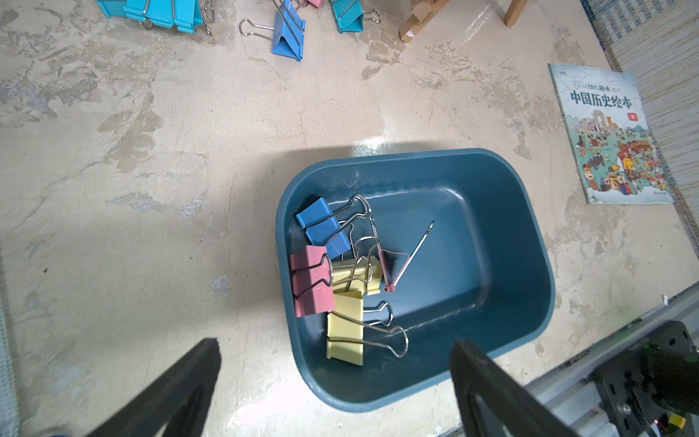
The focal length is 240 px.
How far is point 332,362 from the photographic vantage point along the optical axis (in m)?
0.204

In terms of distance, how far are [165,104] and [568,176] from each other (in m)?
0.517

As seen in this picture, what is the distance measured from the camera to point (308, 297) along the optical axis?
0.189 metres

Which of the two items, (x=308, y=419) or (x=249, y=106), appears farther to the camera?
(x=249, y=106)

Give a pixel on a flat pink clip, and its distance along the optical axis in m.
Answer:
(312, 281), 0.190 m

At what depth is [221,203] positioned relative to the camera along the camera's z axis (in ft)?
0.715

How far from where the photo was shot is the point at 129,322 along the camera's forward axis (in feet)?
0.596

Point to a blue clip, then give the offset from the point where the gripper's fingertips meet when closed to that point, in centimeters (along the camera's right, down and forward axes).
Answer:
(323,227), offset (-1.3, -3.8, 12.2)

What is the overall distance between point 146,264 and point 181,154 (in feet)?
0.298

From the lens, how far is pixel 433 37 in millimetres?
342

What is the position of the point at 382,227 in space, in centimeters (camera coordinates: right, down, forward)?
(4.5, 1.5, 25.4)

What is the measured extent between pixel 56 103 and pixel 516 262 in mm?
435

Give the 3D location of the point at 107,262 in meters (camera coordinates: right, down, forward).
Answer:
(-0.176, 0.036, 0.186)

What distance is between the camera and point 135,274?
7.45 inches

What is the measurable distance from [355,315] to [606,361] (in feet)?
1.121

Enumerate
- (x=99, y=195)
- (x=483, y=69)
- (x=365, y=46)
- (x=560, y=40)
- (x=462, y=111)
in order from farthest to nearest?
(x=560, y=40) → (x=483, y=69) → (x=462, y=111) → (x=365, y=46) → (x=99, y=195)

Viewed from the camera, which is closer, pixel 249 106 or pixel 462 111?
pixel 249 106

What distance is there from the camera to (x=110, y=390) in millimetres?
171

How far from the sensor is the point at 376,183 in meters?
0.238
